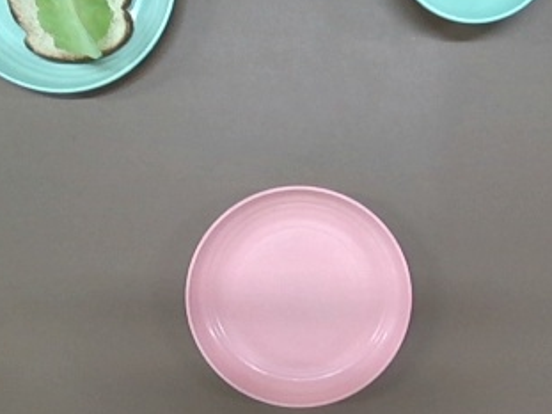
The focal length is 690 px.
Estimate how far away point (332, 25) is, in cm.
59.2
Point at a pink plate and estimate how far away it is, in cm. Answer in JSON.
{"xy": [299, 281], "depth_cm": 62.3}
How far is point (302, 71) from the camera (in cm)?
59.8
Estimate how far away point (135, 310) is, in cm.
62.7
